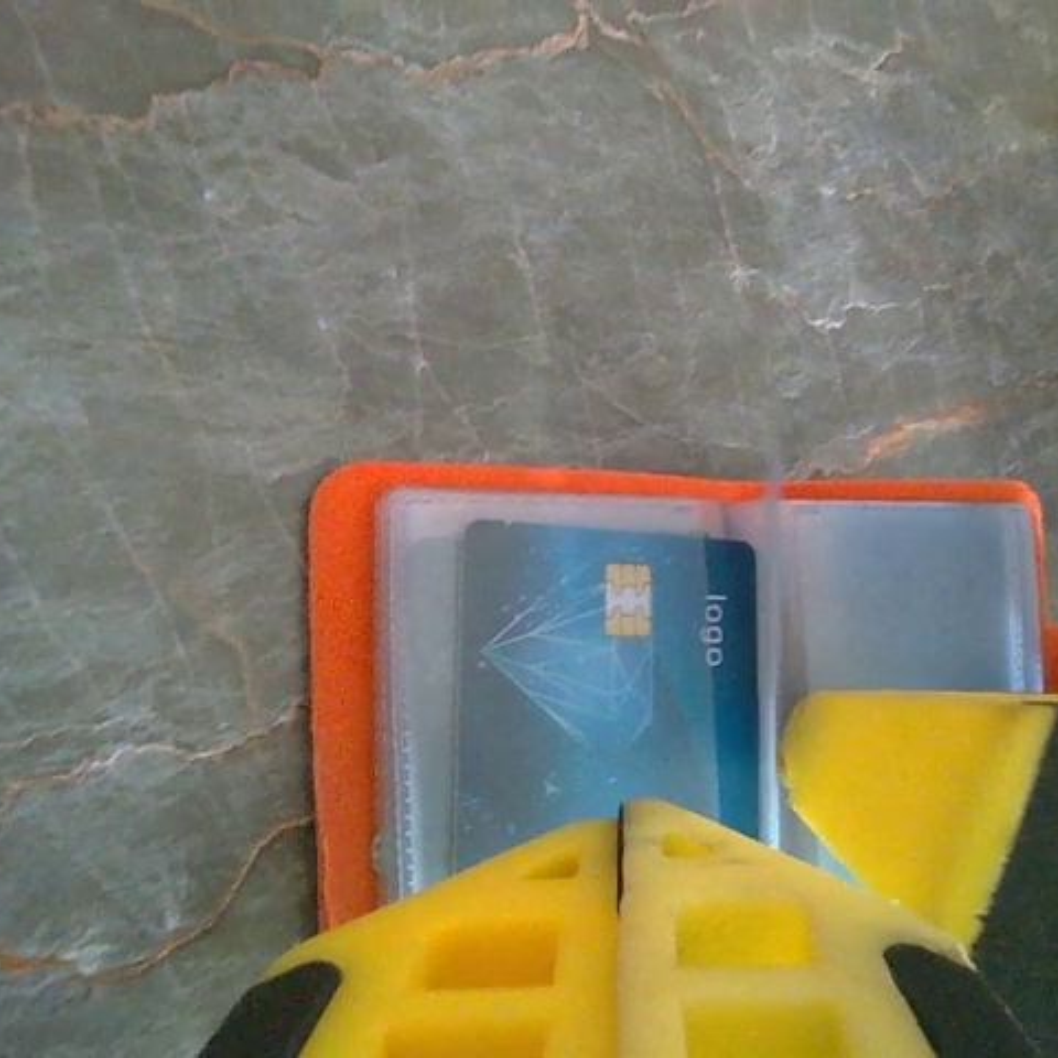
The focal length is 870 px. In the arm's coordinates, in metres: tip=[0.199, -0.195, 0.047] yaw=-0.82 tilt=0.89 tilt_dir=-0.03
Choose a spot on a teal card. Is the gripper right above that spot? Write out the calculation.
Teal card: at (594, 686)
Spot straight below the gripper: (476, 810)
Offset right in the picture: about 0.018 m
Offset up in the picture: about 0.016 m
Picture right, in the arm's axes = (cos(yaw), sin(yaw)) = (cos(-0.82), sin(-0.82)) = (0.682, -0.731)
Picture up, in the arm's axes = (-sin(yaw), cos(yaw)) = (0.731, 0.682)
Move = offset right * picture right + offset up * picture up = 0.018 * (0.682, -0.731) + 0.016 * (0.731, 0.682) = (0.024, -0.002) m
New position = tip + move = (0.199, -0.195) + (0.024, -0.002) = (0.223, -0.197) m
Length of the move = sqrt(0.024^2 + (-0.002)^2) = 0.024 m
Lined up (within 0.02 m)? 0.024 >= 0.02, so no
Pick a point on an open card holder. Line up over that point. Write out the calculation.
Open card holder: at (342, 706)
Spot straight below the gripper: (476, 810)
Offset right in the picture: about -0.017 m
Offset up in the picture: about 0.015 m
Picture right, in the arm's axes = (cos(yaw), sin(yaw)) = (cos(-0.82), sin(-0.82)) = (0.682, -0.731)
Picture up, in the arm's axes = (-sin(yaw), cos(yaw)) = (0.731, 0.682)
Move = offset right * picture right + offset up * picture up = -0.017 * (0.682, -0.731) + 0.015 * (0.731, 0.682) = (-0.001, 0.023) m
New position = tip + move = (0.199, -0.195) + (-0.001, 0.023) = (0.198, -0.172) m
Length of the move = sqrt((-0.001)^2 + 0.023^2) = 0.023 m
Lined up to begin with (within 0.02 m)? 0.023 >= 0.02, so no
